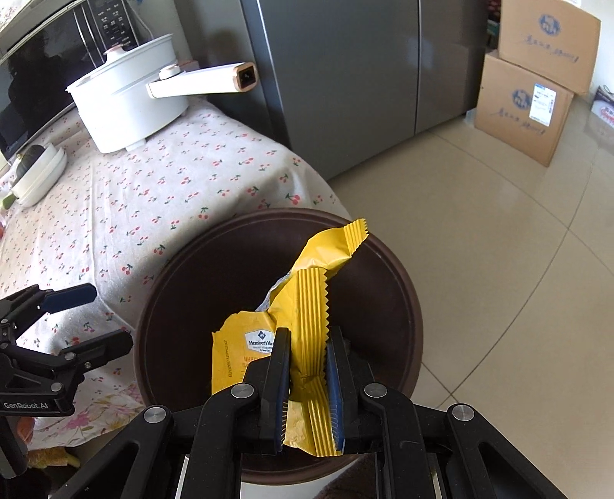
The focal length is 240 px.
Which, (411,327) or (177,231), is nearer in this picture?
(411,327)

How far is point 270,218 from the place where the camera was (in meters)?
0.264

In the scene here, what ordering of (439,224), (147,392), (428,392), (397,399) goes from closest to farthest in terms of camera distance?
(397,399)
(147,392)
(428,392)
(439,224)

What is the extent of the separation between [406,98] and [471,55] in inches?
16.07

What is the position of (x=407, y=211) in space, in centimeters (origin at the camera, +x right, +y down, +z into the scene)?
(22.6, -10.1, 56.1)

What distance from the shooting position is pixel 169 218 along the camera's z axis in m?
0.248

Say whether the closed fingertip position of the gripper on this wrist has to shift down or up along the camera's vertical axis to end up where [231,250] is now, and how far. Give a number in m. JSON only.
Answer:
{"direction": "up", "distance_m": 0.043}

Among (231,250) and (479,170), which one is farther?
(479,170)

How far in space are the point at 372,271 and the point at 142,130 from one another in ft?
1.433

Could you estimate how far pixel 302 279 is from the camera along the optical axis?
111 millimetres

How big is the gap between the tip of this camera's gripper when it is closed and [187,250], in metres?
0.163

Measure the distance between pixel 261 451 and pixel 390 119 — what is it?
70.7 centimetres

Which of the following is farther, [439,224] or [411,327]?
[439,224]

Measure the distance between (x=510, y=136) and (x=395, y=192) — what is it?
22.99 inches

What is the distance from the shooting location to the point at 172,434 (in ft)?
0.195

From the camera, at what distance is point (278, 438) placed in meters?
0.064

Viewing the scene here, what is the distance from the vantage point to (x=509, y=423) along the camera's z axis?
29.1 cm

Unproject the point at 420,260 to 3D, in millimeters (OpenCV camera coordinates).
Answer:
(220, 6, 487)

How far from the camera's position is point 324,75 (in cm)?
42.0

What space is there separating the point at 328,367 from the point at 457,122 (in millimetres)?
1040

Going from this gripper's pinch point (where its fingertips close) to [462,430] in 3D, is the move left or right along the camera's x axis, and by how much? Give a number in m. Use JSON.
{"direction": "right", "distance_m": 0.042}

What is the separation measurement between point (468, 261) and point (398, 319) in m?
0.365

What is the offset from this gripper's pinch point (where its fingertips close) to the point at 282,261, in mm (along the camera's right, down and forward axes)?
(-27, -32, 163)

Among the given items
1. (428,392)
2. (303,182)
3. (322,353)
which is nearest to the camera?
(322,353)

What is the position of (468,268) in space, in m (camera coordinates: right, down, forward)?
(0.322, 0.024, 0.462)

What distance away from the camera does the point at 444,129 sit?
2.496ft

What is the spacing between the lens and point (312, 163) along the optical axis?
21.48 inches
